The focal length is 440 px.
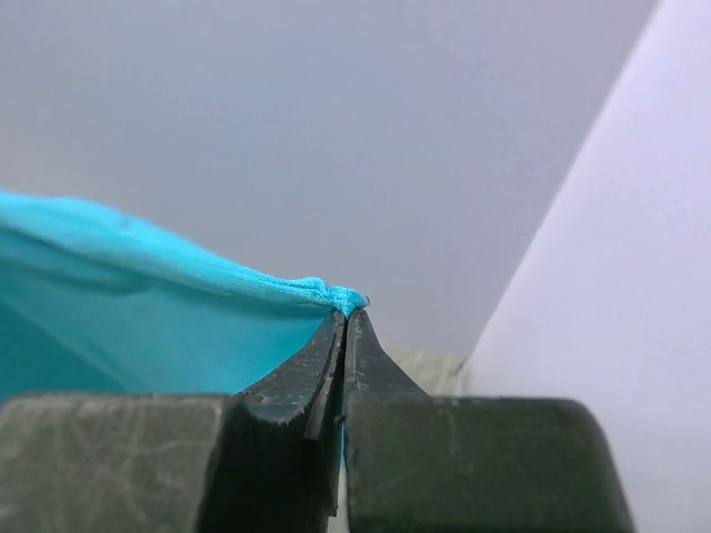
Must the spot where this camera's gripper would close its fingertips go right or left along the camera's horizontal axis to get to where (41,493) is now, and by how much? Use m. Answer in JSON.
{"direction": "left", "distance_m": 0.017}

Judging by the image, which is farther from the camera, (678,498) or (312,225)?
(312,225)

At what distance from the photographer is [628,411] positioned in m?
0.38

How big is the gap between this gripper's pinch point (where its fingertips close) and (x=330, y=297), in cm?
1.1

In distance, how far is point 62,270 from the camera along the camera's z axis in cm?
18.7

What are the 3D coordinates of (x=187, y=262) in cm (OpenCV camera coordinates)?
(-6.9, -0.1, 17.1)

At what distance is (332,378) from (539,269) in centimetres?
59.1

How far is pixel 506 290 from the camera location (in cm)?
74.1

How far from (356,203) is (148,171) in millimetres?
325

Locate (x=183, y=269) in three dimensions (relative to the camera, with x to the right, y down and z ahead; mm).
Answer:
(-71, 2, 172)

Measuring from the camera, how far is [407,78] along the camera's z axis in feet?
1.75

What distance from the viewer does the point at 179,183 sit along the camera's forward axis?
0.68 meters

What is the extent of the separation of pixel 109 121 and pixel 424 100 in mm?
447

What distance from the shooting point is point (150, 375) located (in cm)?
20.2

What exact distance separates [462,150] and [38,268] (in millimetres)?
508

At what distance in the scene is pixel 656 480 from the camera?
334 millimetres

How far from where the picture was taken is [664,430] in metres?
0.34

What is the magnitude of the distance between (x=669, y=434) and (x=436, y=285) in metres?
0.45

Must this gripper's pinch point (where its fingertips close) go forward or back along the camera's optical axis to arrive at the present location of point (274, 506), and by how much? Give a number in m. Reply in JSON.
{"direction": "back", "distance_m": 0.100}

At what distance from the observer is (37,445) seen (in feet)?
0.10

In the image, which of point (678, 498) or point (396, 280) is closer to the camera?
point (678, 498)

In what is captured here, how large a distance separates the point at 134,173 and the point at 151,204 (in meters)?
0.06

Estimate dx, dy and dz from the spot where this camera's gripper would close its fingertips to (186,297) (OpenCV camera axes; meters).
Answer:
(-0.069, -0.005, 0.032)

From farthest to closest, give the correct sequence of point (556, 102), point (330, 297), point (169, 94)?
1. point (169, 94)
2. point (556, 102)
3. point (330, 297)

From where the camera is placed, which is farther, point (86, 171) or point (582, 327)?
point (86, 171)

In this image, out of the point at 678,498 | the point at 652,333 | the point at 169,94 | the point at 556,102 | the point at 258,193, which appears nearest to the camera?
the point at 678,498

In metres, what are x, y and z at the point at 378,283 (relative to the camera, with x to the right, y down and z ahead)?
(0.025, 0.034, 0.768)
